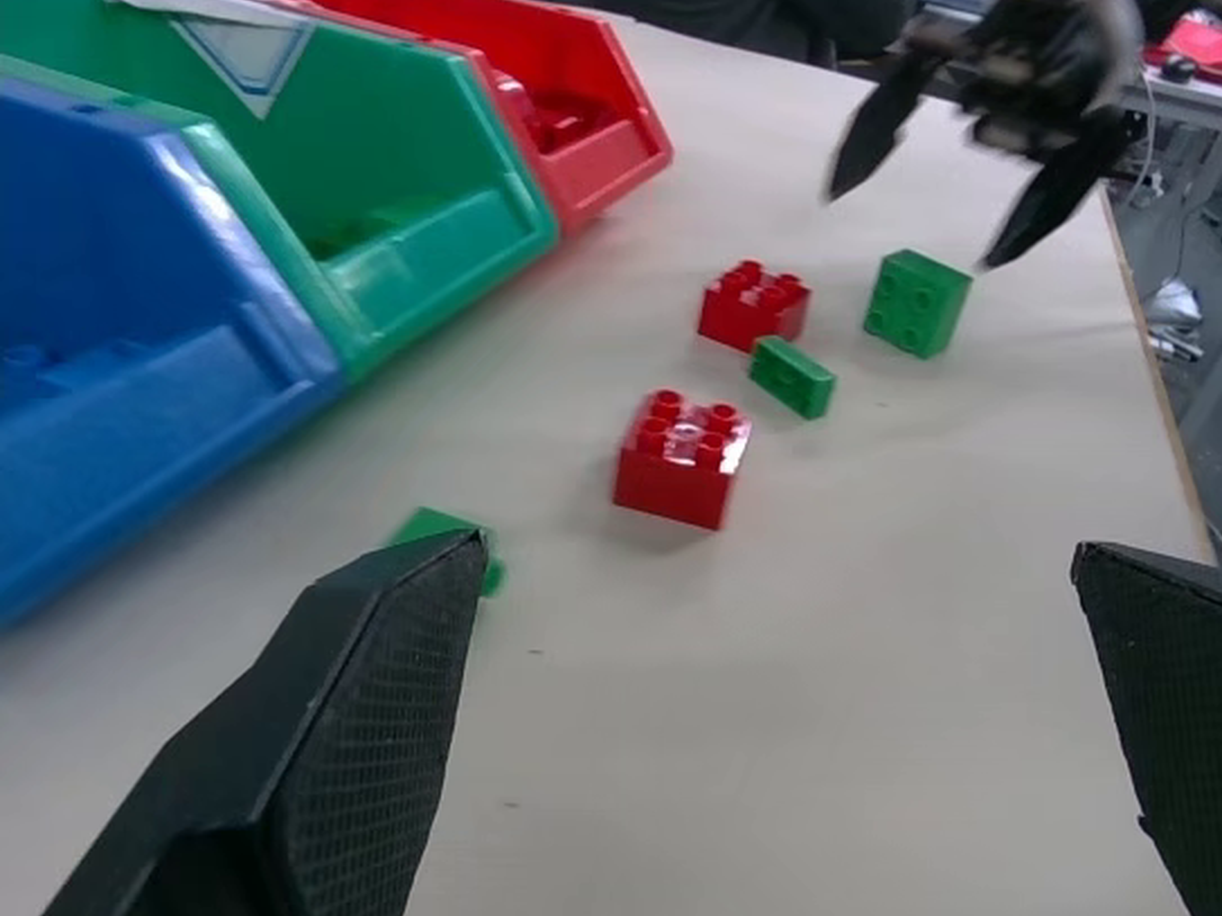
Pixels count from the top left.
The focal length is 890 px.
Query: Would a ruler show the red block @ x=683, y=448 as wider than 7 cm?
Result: no
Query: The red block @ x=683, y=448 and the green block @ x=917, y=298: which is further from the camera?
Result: the green block
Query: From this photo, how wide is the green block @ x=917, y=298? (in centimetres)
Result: 3.4 cm
